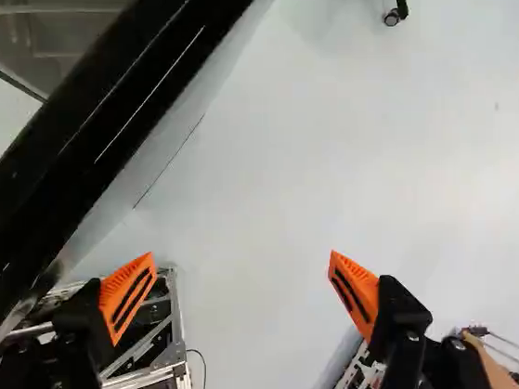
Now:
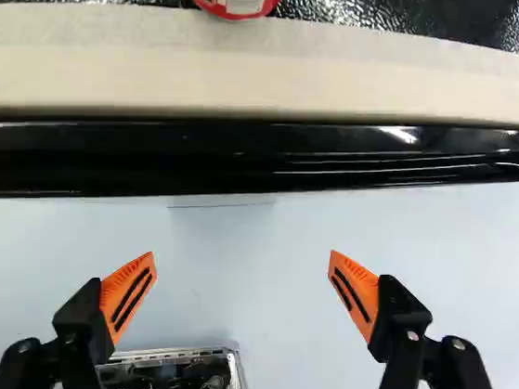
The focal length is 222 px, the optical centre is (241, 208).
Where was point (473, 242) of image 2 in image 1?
[396, 152]
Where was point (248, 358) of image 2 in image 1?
[190, 279]
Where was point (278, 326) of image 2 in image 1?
[216, 245]
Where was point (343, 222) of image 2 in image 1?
[273, 137]
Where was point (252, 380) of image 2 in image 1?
[197, 298]
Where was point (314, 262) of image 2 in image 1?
[247, 179]
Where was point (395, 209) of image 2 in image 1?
[324, 121]
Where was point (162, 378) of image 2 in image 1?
hidden
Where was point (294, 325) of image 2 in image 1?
[233, 242]
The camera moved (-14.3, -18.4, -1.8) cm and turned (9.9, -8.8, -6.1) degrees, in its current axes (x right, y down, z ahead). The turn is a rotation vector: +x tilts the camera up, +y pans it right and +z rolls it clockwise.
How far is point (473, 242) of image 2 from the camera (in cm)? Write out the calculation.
In image 1: (396, 152)
Lens distortion: too large to triangulate
Estimated depth ≈ 112.5 cm
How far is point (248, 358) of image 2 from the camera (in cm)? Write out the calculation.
In image 1: (190, 279)
Lens distortion: small
Corrected for the turn = (190, 279) rotated by (-9.9, 8.8, 6.1) degrees = (213, 317)
Disparity in y = 317 - 358 = -41 px
Pixels from centre = 317 - 208 = 109 px
Depth = (focal length · move down - pixels from centre · move ahead) / disparity = (222 · (-18.4) - 109 · (-1.8)) / (-41) = (-4084.8 - (-196.2)) / (-41) = -3888.6 / (-41) = 94.8 cm
